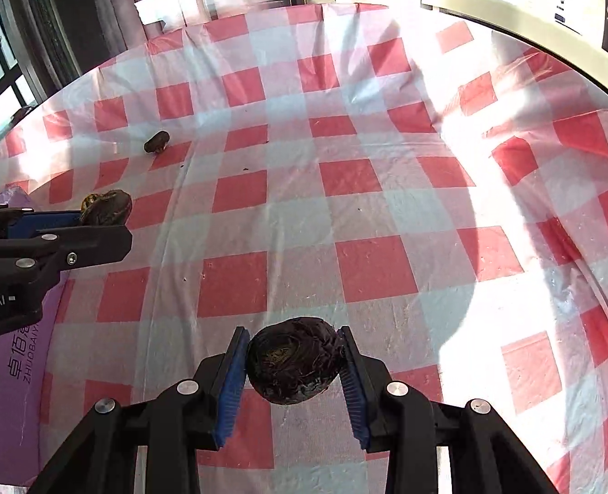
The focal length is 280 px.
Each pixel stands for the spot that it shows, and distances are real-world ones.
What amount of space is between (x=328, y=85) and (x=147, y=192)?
291mm

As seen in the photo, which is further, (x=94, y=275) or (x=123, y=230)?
(x=94, y=275)

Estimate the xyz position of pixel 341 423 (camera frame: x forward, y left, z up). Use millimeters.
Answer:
(147, -24, -107)

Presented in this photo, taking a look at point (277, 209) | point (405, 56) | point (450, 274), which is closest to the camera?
point (450, 274)

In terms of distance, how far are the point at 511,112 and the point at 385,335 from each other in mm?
276

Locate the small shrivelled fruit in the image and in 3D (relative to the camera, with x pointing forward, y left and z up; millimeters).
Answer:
(157, 141), at (344, 207, 154)

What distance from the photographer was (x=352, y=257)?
0.220 metres

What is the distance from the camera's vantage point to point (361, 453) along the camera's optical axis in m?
0.134

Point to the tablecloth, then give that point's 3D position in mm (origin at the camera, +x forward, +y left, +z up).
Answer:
[374,265], at (214, -55, -14)

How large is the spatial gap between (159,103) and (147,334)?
1.104ft

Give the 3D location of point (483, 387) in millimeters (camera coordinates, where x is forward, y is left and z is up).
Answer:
(147, -125, -93)

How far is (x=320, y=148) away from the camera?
31.6 cm

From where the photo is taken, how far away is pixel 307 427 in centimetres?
14.8

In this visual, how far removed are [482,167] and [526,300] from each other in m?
0.174

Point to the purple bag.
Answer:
[4, 383]

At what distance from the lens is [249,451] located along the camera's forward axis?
5.48 inches

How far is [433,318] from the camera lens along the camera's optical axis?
0.183 m

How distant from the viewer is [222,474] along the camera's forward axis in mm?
129

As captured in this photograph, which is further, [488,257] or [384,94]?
[384,94]

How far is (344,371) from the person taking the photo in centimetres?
9.6
